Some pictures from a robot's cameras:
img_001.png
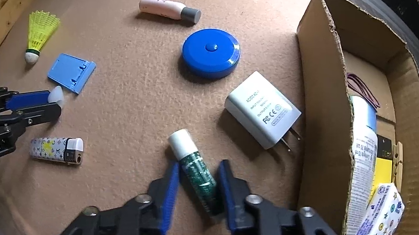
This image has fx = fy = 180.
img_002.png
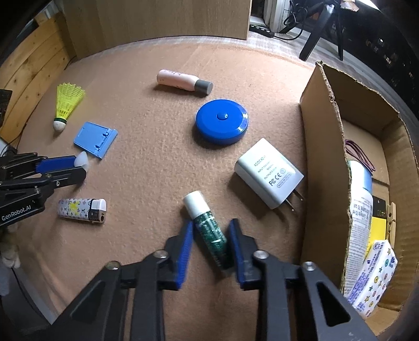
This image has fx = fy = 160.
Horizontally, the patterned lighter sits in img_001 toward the left.
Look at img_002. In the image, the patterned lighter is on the left.
